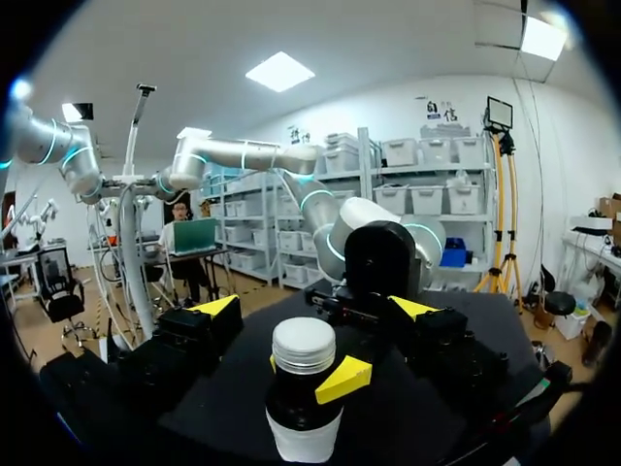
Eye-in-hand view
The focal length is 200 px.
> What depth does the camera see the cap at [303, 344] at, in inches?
4.1 inches
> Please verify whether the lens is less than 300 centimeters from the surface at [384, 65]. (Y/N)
Y
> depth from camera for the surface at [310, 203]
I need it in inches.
20.5 inches
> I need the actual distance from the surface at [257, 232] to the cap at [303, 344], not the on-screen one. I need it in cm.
264.8 centimeters
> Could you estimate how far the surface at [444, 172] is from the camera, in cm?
163.1 centimeters
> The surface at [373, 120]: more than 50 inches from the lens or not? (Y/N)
Y
